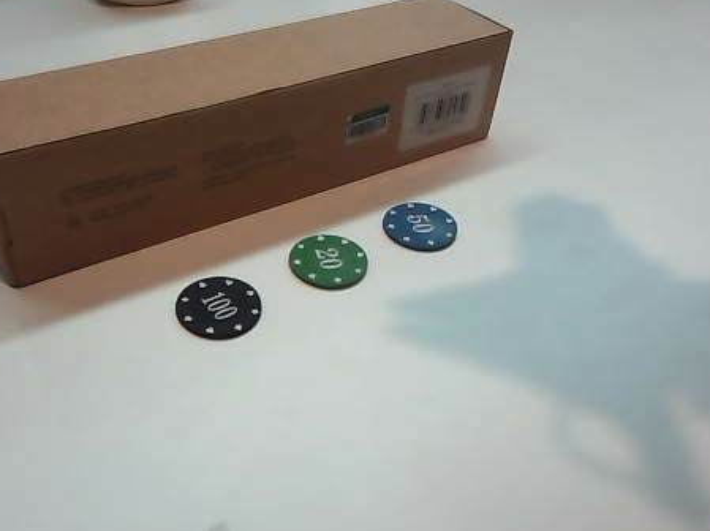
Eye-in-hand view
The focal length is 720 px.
- Not the length, the width: how wide is the chip at column 217, row 307 (centimetres)? A rough figure will do.
- about 4cm
- Estimate the camera's range to the chip at column 217, row 307. Answer in centimetres. A rough figure will do.
- about 32cm
- How far does the box at column 105, row 160 sit from the chip at column 217, row 307 (centimetres)? A rough figure will do.
- about 8cm
